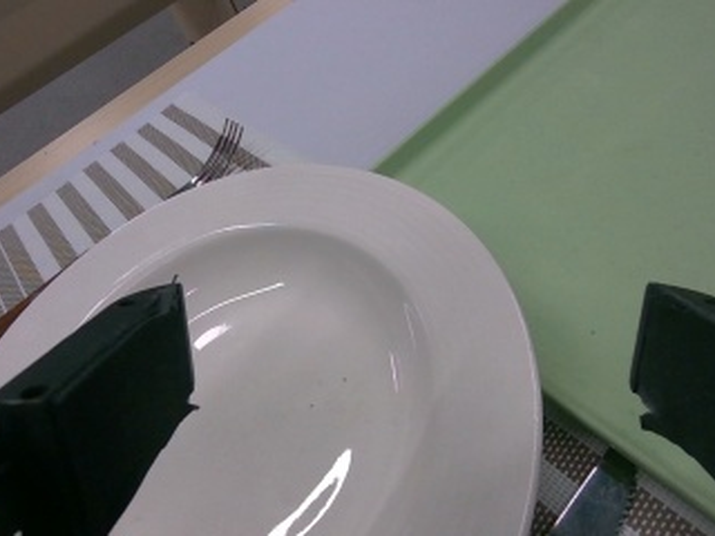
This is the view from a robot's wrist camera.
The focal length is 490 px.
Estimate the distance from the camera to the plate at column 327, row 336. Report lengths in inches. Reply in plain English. The camera is 7.8 in from the plate at column 327, row 336.
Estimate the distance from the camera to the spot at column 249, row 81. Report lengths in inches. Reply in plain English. The camera is 14.6 in from the spot at column 249, row 81.
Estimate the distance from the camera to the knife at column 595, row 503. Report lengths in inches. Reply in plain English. The camera is 5.6 in from the knife at column 595, row 503.
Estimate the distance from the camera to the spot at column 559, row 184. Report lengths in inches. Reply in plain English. The camera is 8.8 in from the spot at column 559, row 184.
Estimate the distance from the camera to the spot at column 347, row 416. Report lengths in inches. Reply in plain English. The camera is 6.9 in from the spot at column 347, row 416.
